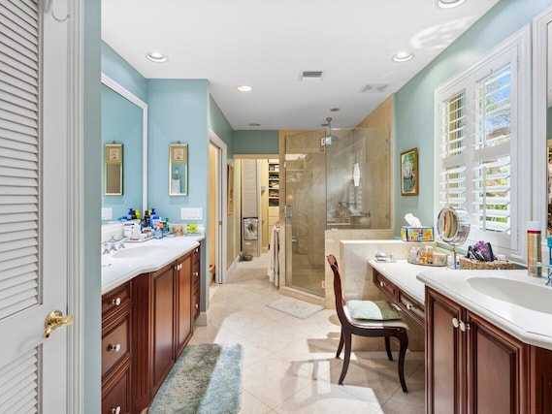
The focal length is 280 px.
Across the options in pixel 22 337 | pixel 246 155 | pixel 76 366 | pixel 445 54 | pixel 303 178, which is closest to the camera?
pixel 22 337

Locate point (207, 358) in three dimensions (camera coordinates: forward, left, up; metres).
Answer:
(2.27, 0.55, -1.22)

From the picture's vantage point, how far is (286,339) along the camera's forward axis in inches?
103

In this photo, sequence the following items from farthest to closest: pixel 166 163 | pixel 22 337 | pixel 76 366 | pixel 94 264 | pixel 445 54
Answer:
1. pixel 166 163
2. pixel 445 54
3. pixel 94 264
4. pixel 76 366
5. pixel 22 337

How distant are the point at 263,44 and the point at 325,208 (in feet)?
7.04

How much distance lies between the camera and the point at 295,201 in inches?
162

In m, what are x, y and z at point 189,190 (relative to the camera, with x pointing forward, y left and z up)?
(2.94, 0.90, 0.17)

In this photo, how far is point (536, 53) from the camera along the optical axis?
1475 millimetres

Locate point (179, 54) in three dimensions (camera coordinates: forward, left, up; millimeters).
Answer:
(2443, 831, 1320)

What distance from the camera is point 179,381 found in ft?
6.49

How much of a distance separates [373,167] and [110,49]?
9.95ft

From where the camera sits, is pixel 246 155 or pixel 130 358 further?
pixel 246 155

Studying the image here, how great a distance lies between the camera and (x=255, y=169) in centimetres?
642

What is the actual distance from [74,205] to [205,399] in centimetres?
155

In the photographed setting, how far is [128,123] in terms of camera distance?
103 inches

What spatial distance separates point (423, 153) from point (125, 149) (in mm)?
2759

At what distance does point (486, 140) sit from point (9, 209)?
241cm

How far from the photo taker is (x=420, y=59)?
2.50 metres

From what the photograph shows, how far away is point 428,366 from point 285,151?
341cm

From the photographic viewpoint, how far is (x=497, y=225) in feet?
5.88

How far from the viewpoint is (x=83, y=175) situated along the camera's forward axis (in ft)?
3.09

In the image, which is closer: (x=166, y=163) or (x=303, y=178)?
(x=166, y=163)

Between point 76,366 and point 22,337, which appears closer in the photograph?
point 22,337
